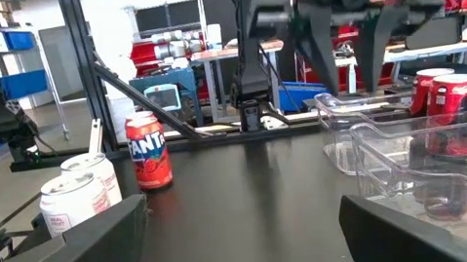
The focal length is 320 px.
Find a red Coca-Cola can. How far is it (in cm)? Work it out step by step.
Position in the image: (457, 90)
Endpoints: (449, 155), (456, 74)
Apparent size = sqrt((456 - 449)**2 + (155 - 74)**2) = 81 px
Physical size ~ 12.3 cm
Depth = focal length * physical size / apparent size = 320 * 12.3 / 81 = 48.6 cm
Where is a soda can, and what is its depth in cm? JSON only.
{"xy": [73, 199], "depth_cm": 31.5}
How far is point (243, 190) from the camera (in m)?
0.521
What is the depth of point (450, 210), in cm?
37.2
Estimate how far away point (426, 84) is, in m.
0.517
